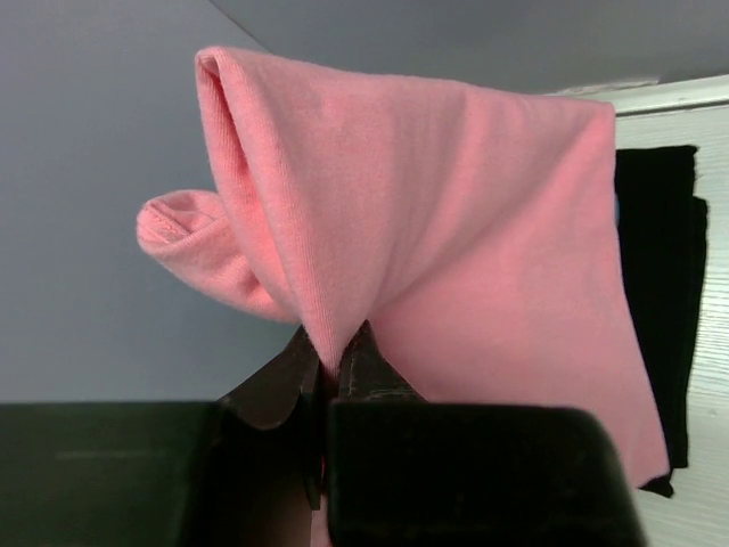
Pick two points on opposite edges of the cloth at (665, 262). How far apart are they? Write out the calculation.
True size ≈ 22.6 cm
Edge pixels: (657, 149), (680, 465)
Size in pixels = √((680 - 657)² + (465 - 149)²) = 317 px
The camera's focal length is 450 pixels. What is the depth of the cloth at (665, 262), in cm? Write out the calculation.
Distance = focal length · true size / size in pixels = 450 · 22.6 / 317 = 32.1 cm
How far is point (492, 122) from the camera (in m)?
0.152
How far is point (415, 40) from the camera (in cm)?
36.1
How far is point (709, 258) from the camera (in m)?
0.316
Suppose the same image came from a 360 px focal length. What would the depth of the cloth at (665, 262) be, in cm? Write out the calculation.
Distance = focal length · true size / size in pixels = 360 · 22.6 / 317 = 25.7 cm
